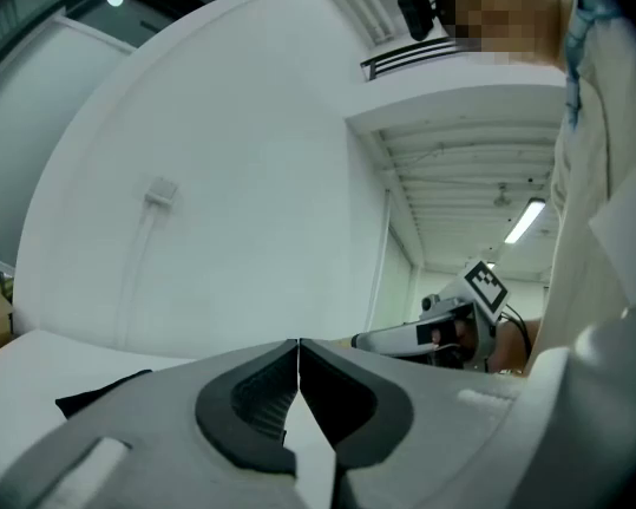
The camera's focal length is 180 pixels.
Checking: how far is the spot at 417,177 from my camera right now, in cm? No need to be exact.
Approximately 203 cm.
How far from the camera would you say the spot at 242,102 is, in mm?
Close to 600 mm.
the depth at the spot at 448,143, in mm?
It's roughly 1404 mm from the lens.
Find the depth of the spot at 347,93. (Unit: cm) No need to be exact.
Approximately 124 cm.
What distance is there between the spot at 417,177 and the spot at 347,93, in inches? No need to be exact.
Estimated: 53 in.
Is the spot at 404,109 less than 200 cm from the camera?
yes
